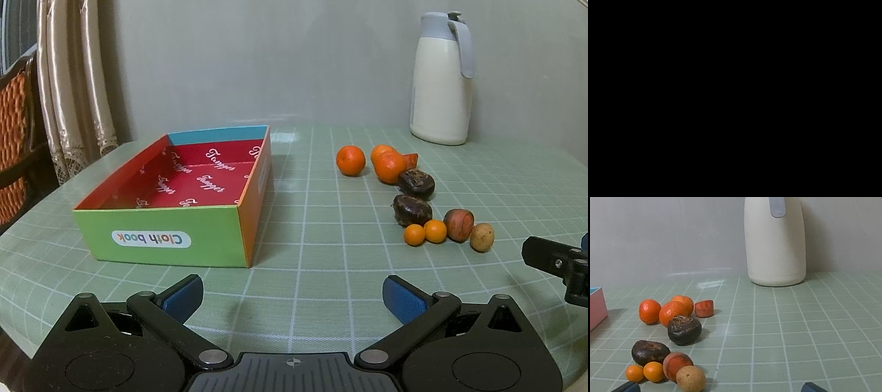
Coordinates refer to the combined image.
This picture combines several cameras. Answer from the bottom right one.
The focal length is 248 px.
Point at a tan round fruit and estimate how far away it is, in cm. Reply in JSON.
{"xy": [691, 380], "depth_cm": 21.1}
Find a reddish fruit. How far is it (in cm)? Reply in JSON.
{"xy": [676, 365], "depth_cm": 22.8}
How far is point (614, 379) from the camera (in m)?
0.26
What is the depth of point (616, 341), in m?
0.34
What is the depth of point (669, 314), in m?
0.34
